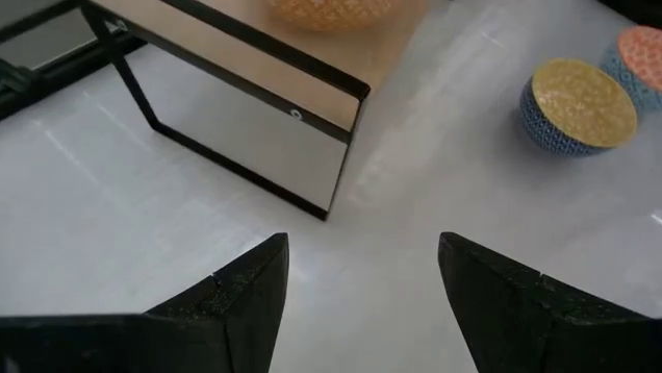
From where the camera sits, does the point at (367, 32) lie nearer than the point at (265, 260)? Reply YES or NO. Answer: NO.
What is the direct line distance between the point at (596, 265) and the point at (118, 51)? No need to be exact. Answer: The point at (596, 265) and the point at (118, 51) sit about 19 inches from each other.
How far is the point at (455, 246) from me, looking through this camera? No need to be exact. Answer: From the lens, the point at (455, 246) is about 4 inches away.
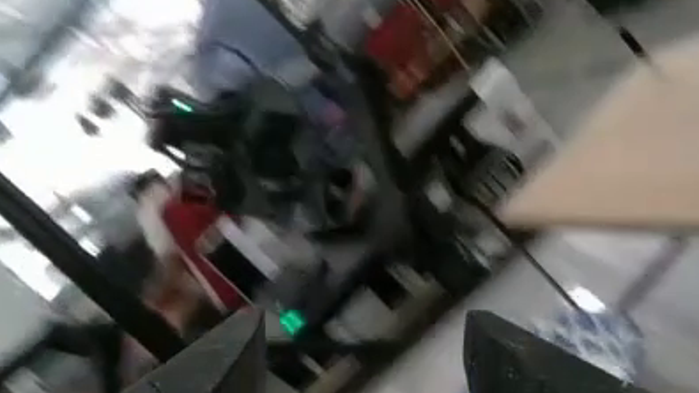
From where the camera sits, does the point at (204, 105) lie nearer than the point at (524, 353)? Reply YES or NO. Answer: NO.
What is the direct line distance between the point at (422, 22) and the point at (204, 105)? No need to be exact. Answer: The point at (422, 22) and the point at (204, 105) sit about 163 inches from each other.
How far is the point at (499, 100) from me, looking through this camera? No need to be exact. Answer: From the lens, the point at (499, 100) is about 115 inches away.
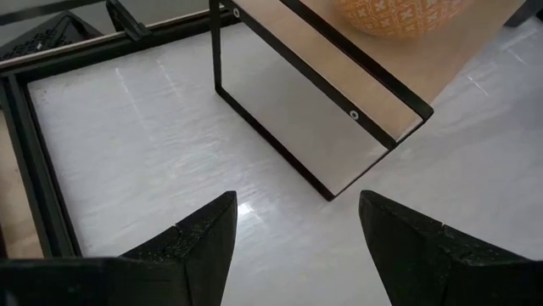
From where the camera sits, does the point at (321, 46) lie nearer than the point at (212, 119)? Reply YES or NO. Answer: YES.
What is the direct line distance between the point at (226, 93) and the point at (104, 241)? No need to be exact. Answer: The point at (226, 93) and the point at (104, 241) sit about 8 inches from each other.
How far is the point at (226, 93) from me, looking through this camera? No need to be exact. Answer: From the lens, the point at (226, 93) is about 14 inches away.
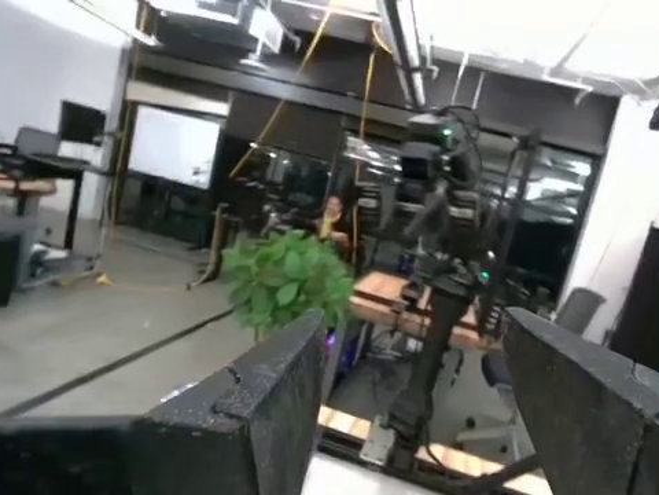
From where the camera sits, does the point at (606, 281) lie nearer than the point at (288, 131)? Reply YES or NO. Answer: YES.
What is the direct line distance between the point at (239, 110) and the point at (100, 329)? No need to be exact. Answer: The point at (239, 110) and the point at (100, 329) sit about 124 inches from each other.
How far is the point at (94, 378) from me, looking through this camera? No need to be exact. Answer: From the lens, the point at (94, 378) is about 107 inches away.
